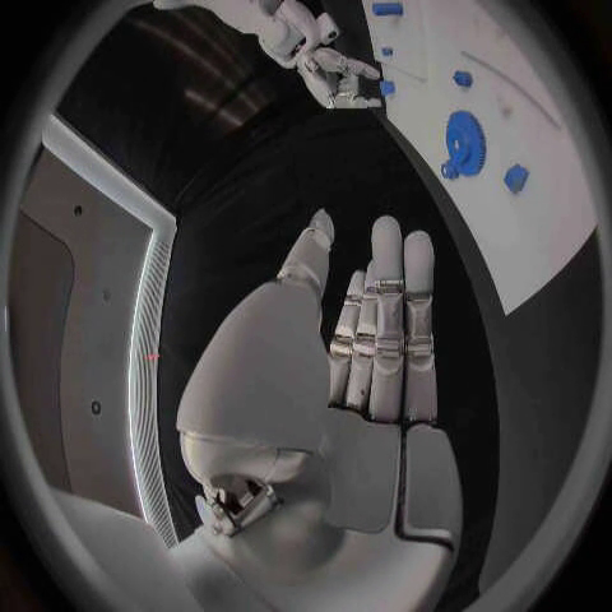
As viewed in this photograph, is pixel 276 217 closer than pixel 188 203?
Yes

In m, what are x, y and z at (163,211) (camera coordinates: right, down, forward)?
(-1.255, -0.672, 1.125)

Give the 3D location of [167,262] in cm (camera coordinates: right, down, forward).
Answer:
(-111.9, -28.9, 111.4)

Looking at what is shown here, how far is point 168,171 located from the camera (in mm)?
911

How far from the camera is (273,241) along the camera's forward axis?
70.3 centimetres

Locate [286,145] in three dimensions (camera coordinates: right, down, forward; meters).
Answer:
(-0.121, -0.728, 0.824)

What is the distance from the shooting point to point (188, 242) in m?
1.02

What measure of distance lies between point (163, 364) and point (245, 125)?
1342 mm

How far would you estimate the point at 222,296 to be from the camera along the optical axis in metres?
0.76

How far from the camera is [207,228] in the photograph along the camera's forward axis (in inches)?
37.03

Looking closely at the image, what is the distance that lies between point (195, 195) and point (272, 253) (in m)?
1.06

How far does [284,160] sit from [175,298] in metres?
0.96

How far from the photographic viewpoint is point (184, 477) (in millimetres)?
659

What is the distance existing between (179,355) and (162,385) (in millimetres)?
282

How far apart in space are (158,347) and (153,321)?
15.2 centimetres

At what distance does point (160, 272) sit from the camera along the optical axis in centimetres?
105.2

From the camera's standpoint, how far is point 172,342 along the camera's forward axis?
0.88 m

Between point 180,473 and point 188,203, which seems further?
point 188,203

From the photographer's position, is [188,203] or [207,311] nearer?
[207,311]

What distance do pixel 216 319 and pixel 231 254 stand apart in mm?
260

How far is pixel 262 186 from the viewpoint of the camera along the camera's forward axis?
0.81 metres
